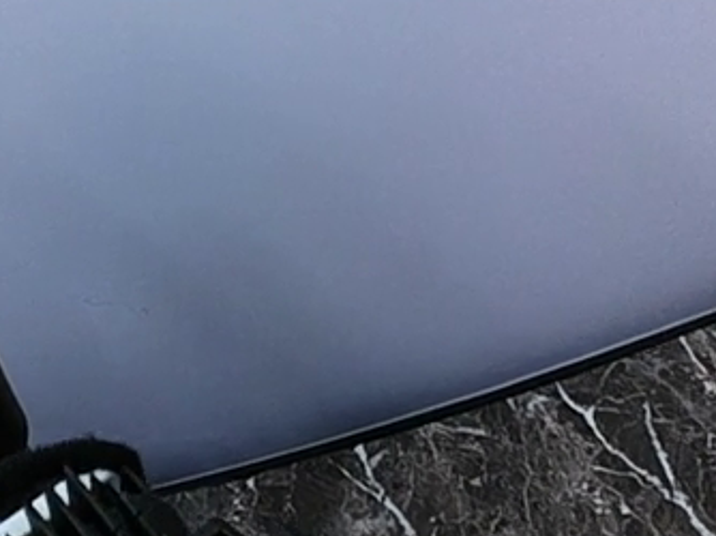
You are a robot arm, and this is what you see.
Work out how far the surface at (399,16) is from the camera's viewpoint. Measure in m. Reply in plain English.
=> In camera coordinates, the surface at (399,16) has a depth of 0.419 metres.
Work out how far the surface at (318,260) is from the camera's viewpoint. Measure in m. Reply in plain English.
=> In camera coordinates, the surface at (318,260) has a depth of 0.498 metres.
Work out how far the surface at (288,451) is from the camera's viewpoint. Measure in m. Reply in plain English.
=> In camera coordinates, the surface at (288,451) has a depth of 0.587 metres.
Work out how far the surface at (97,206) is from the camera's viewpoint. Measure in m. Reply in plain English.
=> In camera coordinates, the surface at (97,206) has a depth of 0.435 metres.
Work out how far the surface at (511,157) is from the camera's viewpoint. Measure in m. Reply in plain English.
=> In camera coordinates, the surface at (511,157) has a depth of 0.493 metres.
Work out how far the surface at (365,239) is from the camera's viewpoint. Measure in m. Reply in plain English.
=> In camera coordinates, the surface at (365,239) has a depth of 0.498 metres.
